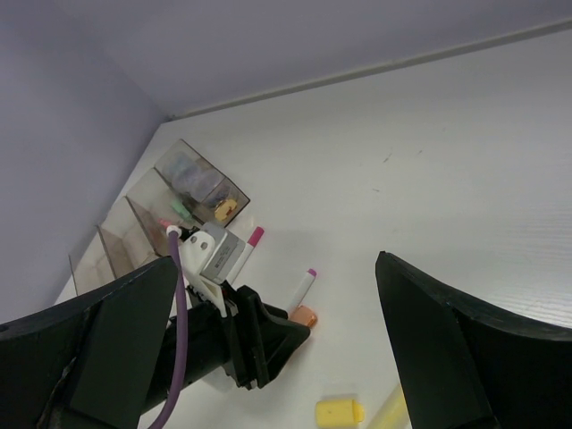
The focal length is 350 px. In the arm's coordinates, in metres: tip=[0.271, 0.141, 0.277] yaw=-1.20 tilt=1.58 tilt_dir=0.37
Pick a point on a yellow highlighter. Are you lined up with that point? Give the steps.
Yellow highlighter: pixel (336, 413)
Going straight down, the gripper lands at: (422, 395)
Gap right in the picture ≈ -0.077 m
Gap up in the picture ≈ -0.009 m
Picture right, in the arm's axes = (cos(yaw), sin(yaw)) = (cos(-1.20), sin(-1.20)) = (0.362, -0.932)
Picture up, in the arm's axes = (-sin(yaw), cos(yaw)) = (0.932, 0.362)
Move = gap right * picture right + gap up * picture up = -0.077 * (0.362, -0.932) + (-0.009) * (0.932, 0.362) = (-0.036, 0.069) m
Target = tip + move = (0.271, 0.141) + (-0.036, 0.069) = (0.235, 0.210) m
Length of the move = sqrt((-0.036)^2 + 0.069^2) = 0.078 m
Lined up (within 0.02 m)? 0.078 >= 0.02, so no
